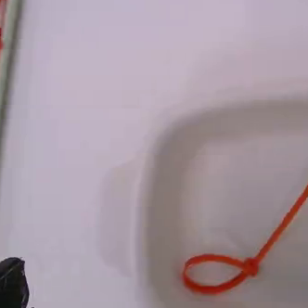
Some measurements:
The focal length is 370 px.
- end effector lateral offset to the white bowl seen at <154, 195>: 2.8cm left.
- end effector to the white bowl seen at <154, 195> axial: 10.8cm.
